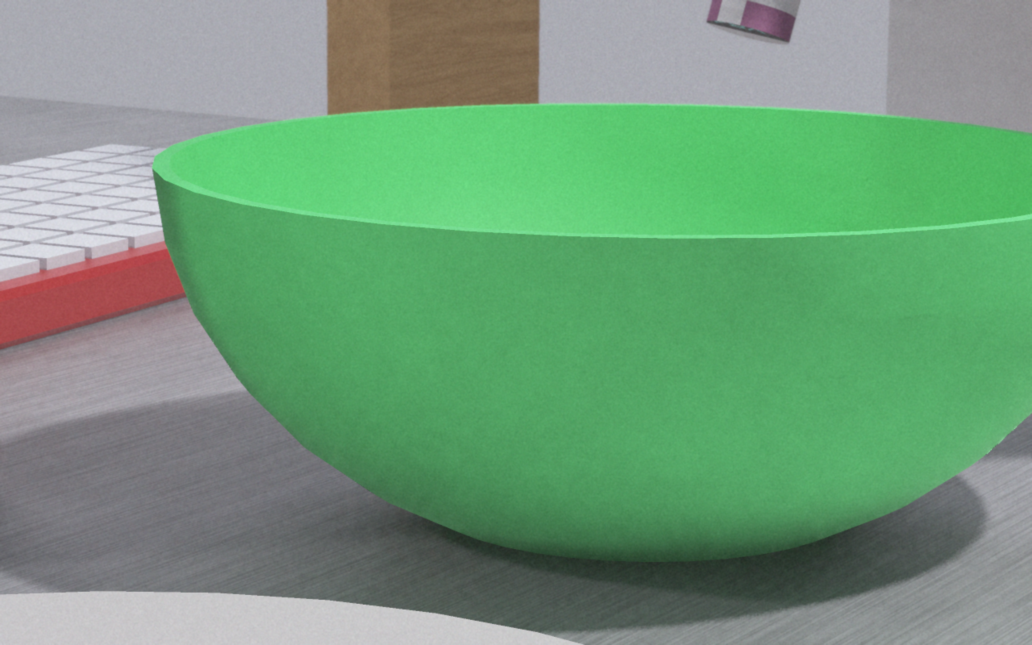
Q: The surface at 293,584 is how far from the camera?
A: 0.493 m
Q: The surface at 438,547 and the surface at 408,161: which of them is farther from the lens?
A: the surface at 408,161
Q: The surface at 850,260 is how far from the camera?
A: 0.452 m
Q: For this image, determine the depth of the surface at 698,187.
A: 0.619 m
Q: Has the bowl @ 619,332 got more than 0.28 m of space between it and the camera?
A: yes
Q: Please give distance of the bowl @ 619,332 from the surface at 293,584.
A: 0.080 m
Q: What's the camera depth reading for the surface at 811,481?
A: 0.479 m
